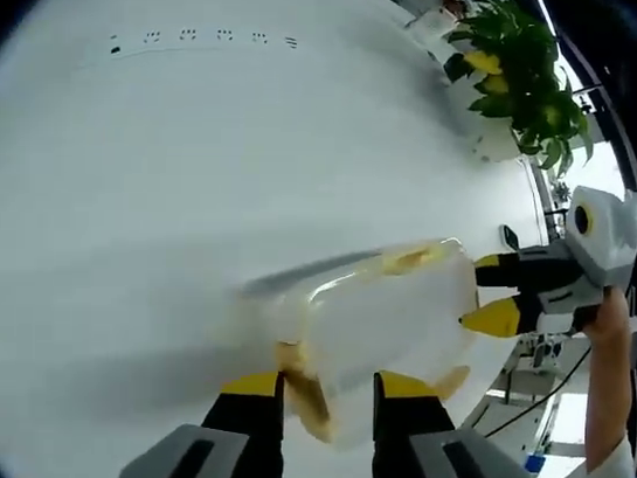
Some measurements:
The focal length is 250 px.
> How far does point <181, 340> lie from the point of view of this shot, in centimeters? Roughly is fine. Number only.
14
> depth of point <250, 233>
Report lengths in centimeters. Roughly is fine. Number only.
18
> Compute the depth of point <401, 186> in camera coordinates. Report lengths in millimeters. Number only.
273
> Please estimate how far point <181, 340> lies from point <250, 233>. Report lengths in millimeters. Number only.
91
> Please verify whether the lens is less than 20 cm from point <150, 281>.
yes
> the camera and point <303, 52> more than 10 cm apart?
yes
